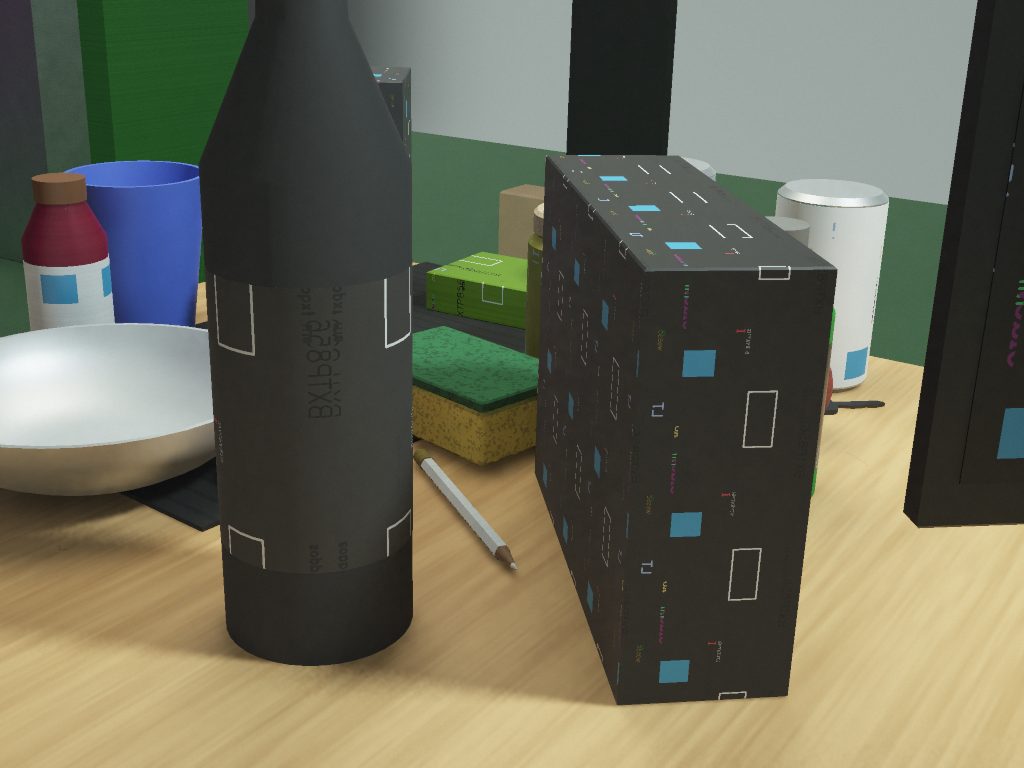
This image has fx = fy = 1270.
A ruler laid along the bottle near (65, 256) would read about 8.9 cm.
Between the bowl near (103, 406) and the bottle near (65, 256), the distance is 10.0 cm.
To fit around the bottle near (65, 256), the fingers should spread 4.8 cm.
